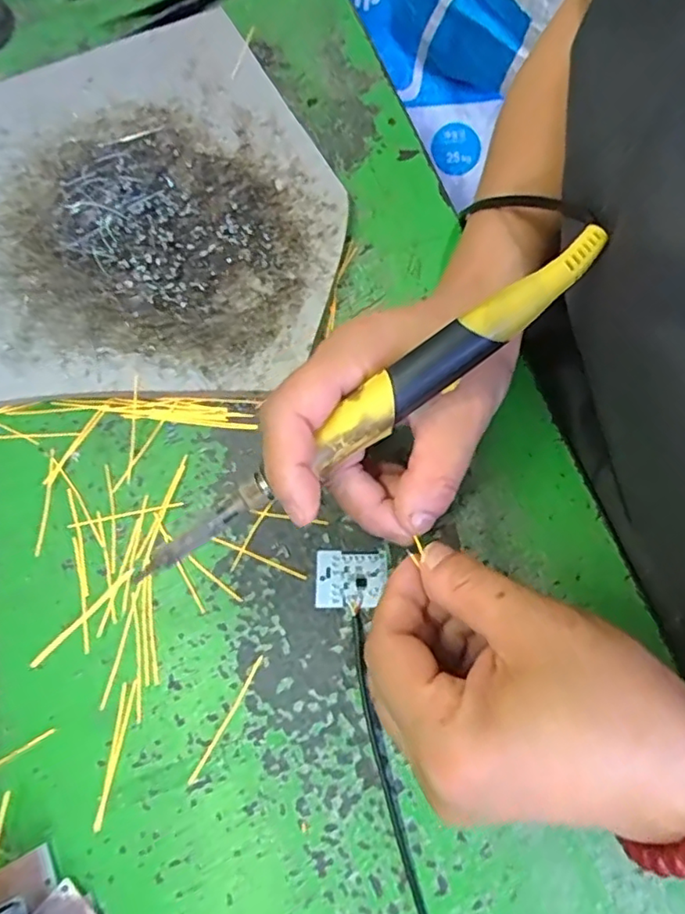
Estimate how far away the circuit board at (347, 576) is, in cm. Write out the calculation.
Opposite edges: (315, 578), (387, 578)
True size ≈ 3.3 cm
Size in the image = 387 - 315 = 72 px
Focal length ≈ 600 px
Distance from the camera = focal length · true size / size in the image = 600 · 3.3 / 72 = 27.5 cm
